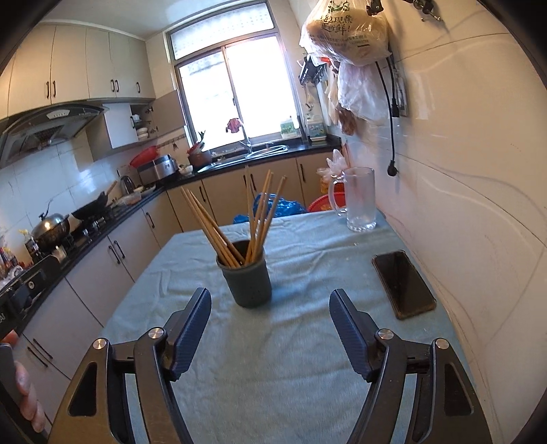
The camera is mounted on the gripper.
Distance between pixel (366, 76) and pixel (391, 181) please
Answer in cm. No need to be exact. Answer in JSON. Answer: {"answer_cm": 40}
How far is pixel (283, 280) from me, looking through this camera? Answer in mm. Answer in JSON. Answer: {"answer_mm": 415}
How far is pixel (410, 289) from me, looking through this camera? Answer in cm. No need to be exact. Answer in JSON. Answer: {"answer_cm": 30}
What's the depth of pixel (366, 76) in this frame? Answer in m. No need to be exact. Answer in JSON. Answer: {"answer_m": 0.49}
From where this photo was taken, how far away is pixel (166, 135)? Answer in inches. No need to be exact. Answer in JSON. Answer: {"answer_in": 73}
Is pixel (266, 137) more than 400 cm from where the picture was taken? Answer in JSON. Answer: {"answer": false}
